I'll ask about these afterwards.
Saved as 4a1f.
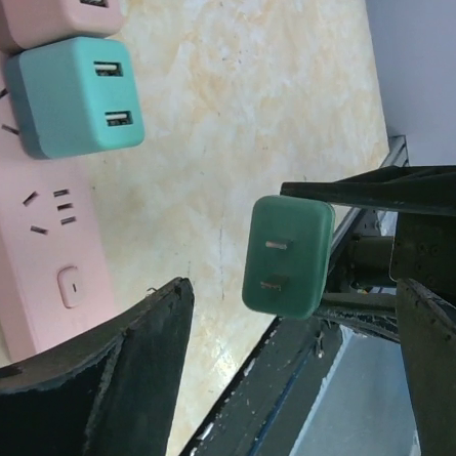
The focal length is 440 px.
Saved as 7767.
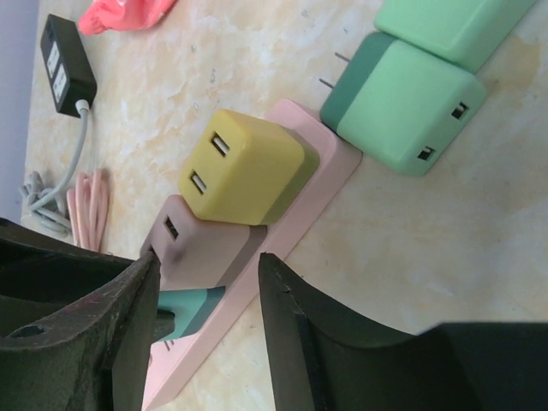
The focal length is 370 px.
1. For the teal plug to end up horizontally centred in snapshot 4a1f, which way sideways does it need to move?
right
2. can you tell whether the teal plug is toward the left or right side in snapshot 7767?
right
